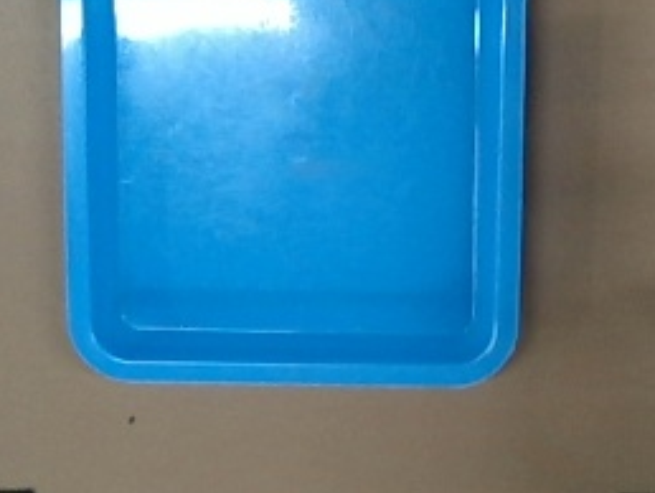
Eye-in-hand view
viewer distance to point 161,359 ... 23.3 in.
point 313,326 distance from point 308,311 ... 0.4 in.
point 651,372 camera depth ... 23.6 in.
lens-to-point 633,135 distance ... 22.7 in.
point 346,252 depth value ... 23.6 in.
depth of point 308,311 ... 23.9 in.
point 313,326 depth estimate ... 23.9 in.
sensor-to-point 323,321 distance ... 23.9 in.
